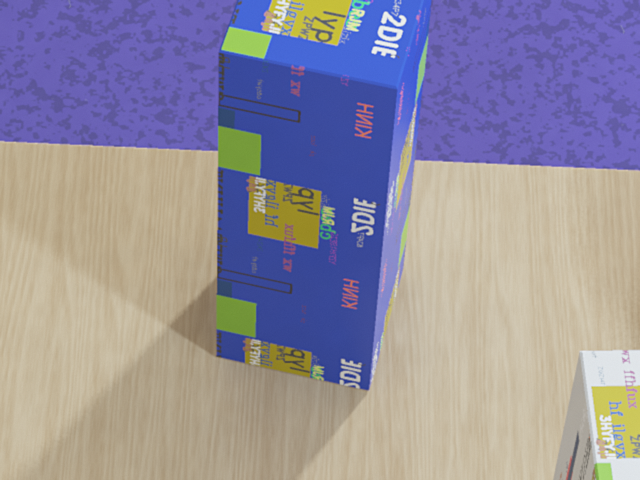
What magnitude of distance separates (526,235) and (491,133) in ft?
3.196

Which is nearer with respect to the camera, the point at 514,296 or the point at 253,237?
the point at 253,237

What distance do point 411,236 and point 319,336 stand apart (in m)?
0.096

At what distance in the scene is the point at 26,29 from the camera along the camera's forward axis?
7.110 feet

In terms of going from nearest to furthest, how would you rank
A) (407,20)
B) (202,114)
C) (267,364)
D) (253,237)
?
(407,20), (253,237), (267,364), (202,114)

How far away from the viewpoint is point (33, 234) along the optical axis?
3.731ft

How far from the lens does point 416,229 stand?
45.15 inches

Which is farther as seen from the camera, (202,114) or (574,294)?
(202,114)

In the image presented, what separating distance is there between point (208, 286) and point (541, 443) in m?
0.164

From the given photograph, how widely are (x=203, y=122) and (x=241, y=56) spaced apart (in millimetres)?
1174

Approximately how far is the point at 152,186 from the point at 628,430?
1.261 ft

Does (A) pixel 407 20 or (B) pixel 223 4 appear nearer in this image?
(A) pixel 407 20

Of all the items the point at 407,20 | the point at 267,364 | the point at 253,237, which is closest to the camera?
the point at 407,20

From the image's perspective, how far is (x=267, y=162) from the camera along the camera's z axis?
0.986 m

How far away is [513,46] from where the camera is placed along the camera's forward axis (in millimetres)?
2176

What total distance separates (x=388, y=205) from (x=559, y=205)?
0.596ft

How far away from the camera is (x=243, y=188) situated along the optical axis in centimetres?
100.2

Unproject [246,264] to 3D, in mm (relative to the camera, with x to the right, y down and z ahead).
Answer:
(-30, 10, 1041)

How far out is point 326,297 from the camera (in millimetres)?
1046

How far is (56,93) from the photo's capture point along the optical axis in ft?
6.971

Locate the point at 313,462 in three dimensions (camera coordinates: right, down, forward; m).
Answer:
(-0.003, 0.094, 1.069)

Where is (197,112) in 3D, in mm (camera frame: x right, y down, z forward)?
(-102, -107, 2118)

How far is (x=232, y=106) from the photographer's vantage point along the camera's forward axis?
0.964 metres
